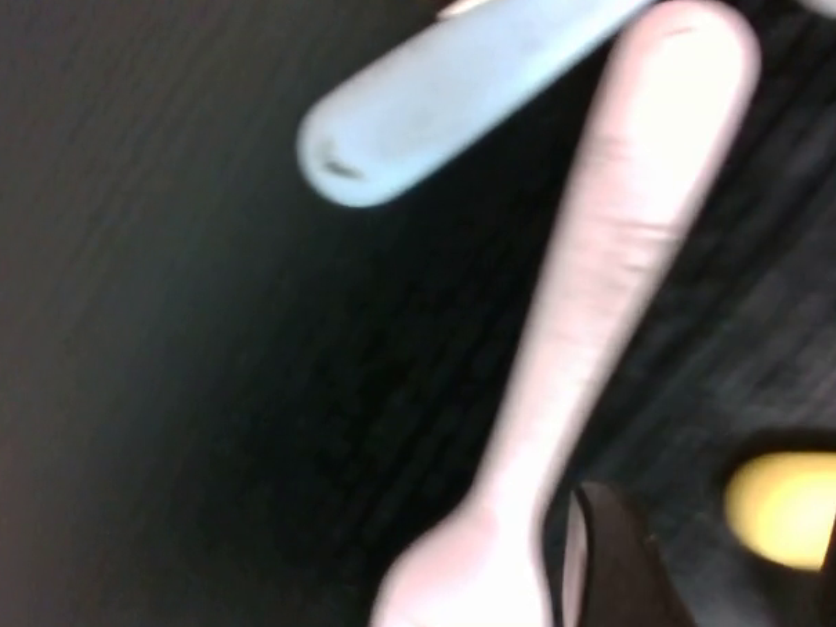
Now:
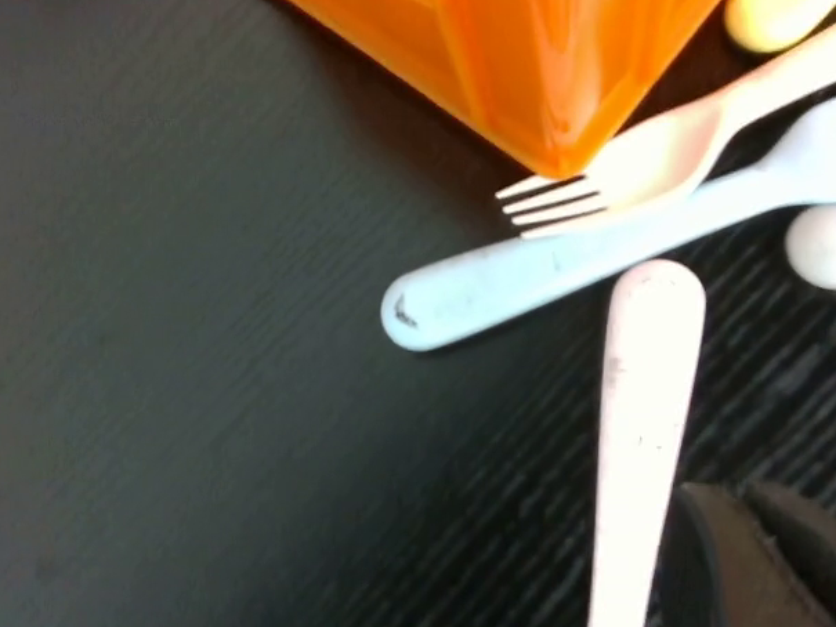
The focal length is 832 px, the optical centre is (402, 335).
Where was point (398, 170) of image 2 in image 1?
out of view
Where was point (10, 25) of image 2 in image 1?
out of view
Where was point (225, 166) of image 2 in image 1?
out of view
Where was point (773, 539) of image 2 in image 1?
on the gripper
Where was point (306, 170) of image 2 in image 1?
out of view
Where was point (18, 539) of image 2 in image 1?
out of view
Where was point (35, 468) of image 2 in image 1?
out of view
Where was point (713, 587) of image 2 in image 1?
on the gripper
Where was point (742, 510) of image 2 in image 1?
on the gripper
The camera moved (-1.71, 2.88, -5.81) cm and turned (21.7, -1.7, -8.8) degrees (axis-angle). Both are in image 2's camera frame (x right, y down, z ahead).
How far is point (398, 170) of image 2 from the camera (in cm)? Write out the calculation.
Same point in image 1: out of view, so can't triangulate
Depth by eye ~ 25.0 cm
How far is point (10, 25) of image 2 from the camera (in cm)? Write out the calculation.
Same point in image 1: out of view, so can't triangulate
Depth by eye ~ 29.0 cm
